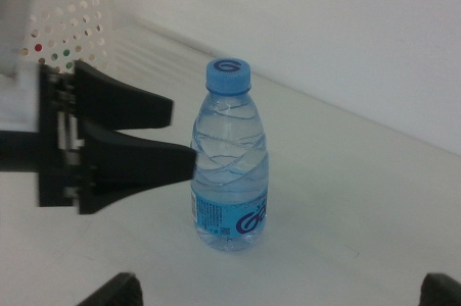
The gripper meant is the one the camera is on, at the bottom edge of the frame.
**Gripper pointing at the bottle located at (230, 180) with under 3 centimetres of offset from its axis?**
no

